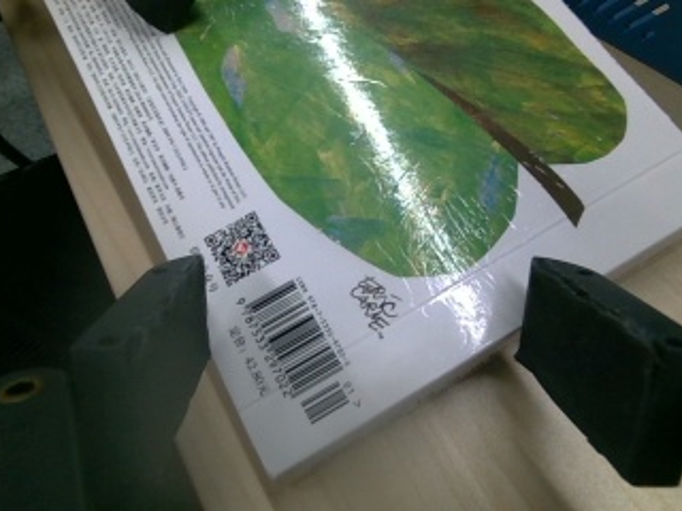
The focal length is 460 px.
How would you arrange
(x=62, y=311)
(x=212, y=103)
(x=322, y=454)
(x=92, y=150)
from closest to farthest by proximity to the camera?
(x=322, y=454) → (x=212, y=103) → (x=92, y=150) → (x=62, y=311)

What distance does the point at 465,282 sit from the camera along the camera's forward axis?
0.095 meters

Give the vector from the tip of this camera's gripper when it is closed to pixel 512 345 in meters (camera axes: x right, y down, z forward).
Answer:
(0.039, 0.017, 0.007)

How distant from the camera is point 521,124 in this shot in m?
0.105

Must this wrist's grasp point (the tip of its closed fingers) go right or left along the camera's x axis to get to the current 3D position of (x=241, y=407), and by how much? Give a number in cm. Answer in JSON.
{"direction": "left", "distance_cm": 2.4}

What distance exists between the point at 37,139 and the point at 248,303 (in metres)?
1.399

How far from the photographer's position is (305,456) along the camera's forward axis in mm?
91

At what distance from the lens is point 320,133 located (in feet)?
0.354

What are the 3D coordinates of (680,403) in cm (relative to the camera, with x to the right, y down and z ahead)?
(4.5, 2.0, 6.2)

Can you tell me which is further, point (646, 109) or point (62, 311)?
point (62, 311)

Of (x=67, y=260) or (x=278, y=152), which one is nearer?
(x=278, y=152)

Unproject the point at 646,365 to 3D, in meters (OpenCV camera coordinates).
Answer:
(0.041, 0.015, 0.063)

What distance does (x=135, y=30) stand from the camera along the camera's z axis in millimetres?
139

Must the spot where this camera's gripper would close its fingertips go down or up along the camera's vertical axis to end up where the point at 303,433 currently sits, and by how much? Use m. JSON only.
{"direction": "down", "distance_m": 0.030}

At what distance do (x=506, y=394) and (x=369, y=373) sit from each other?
0.147 ft

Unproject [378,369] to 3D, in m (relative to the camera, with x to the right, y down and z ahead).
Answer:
(0.007, 0.022, 0.091)

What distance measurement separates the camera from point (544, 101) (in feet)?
0.350

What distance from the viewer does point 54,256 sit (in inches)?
9.50

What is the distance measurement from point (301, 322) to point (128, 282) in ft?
0.245

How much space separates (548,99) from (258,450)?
0.325 ft

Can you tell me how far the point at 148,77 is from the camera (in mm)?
124

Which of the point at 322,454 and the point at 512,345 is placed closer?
the point at 322,454

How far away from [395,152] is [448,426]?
6.7cm

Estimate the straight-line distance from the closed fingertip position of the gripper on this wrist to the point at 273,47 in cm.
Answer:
6.7

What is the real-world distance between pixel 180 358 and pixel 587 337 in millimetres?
66

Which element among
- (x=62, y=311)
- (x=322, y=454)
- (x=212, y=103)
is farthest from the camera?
(x=62, y=311)

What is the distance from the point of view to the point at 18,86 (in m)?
1.319
